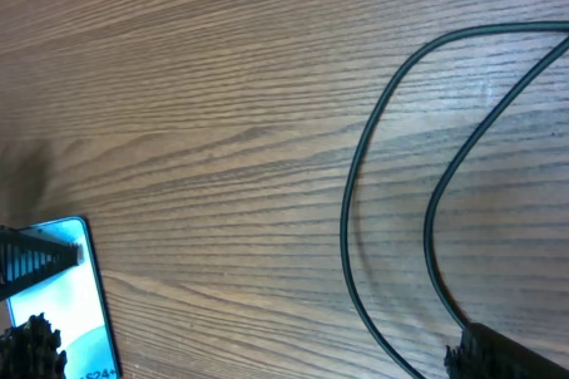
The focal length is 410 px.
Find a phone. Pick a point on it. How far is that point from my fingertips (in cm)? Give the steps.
Where the fingertips would meet: at (262, 343), depth ~ 9.5 cm
Phone: at (64, 296), depth ~ 36.7 cm
Forward = object depth - fingertip depth = 36.7 - 9.5 = 27.2 cm
Right of the fingertips ~ -18.0 cm
Down from the fingertips ~ 5.8 cm
Total distance = sqrt(forward**2 + right**2 + down**2) = sqrt(27.2**2 + (-18.0)**2 + 5.8**2) = 33.1 cm
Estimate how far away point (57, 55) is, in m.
0.365
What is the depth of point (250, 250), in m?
0.293
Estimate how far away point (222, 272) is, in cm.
30.6
